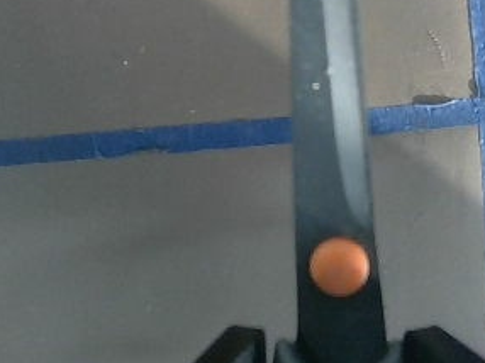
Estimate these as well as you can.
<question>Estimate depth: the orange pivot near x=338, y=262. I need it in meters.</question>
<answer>0.141 m</answer>
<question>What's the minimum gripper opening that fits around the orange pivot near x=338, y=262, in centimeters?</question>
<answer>1.0 cm</answer>
